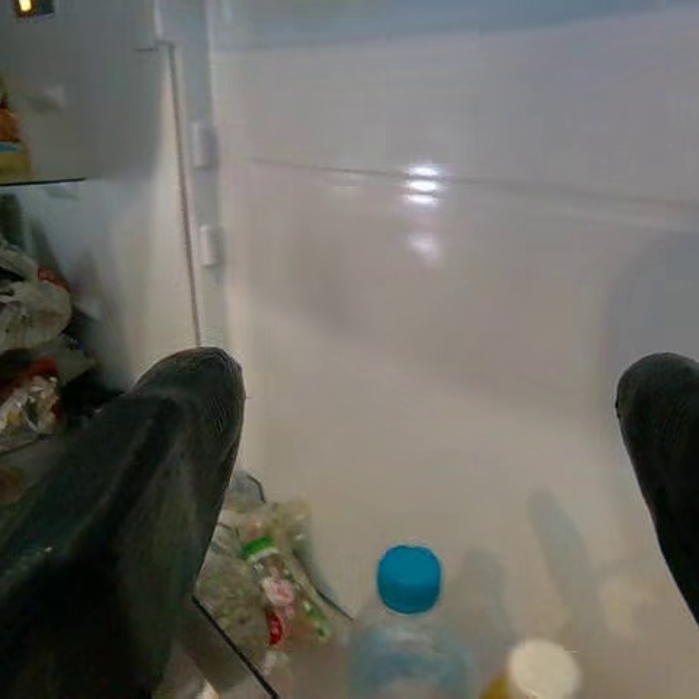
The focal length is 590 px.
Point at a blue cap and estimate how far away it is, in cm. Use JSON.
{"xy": [408, 578], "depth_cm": 26.2}
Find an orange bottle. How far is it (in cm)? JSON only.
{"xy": [539, 672], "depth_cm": 23.8}
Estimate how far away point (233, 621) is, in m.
0.446
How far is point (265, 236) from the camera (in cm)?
46.2
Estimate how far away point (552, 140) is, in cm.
29.0
